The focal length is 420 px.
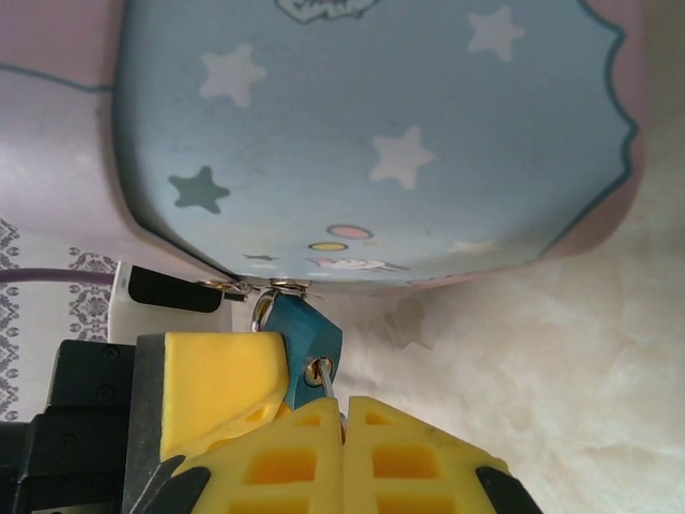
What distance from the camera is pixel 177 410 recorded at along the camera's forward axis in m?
0.107

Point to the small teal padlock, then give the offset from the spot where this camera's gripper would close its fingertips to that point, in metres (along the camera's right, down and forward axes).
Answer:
(307, 334), offset (-0.010, -0.017, 0.015)

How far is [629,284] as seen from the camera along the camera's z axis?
0.116 m

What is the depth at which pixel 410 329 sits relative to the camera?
0.712ft

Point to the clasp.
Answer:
[270,285]

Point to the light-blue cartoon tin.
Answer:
(375, 129)

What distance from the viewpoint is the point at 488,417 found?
16.7 cm

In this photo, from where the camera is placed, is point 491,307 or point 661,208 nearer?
point 661,208

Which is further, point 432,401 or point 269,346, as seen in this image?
point 432,401

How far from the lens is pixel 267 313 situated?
0.129 metres

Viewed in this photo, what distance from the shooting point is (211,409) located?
107 mm

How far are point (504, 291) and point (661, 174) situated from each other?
65 mm

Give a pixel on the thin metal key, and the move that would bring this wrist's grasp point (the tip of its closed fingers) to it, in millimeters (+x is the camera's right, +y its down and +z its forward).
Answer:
[326, 388], offset (-5, -1, 20)

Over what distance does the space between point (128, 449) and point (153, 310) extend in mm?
66

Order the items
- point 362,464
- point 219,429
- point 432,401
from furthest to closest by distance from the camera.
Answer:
1. point 432,401
2. point 219,429
3. point 362,464

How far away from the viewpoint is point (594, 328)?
0.414 ft

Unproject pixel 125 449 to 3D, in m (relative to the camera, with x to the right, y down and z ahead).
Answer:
(-0.076, 0.066, 0.147)

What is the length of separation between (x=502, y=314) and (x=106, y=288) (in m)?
0.674

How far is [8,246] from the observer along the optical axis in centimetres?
62.1

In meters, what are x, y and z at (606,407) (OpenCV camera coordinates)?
(0.078, 0.043, 0.123)
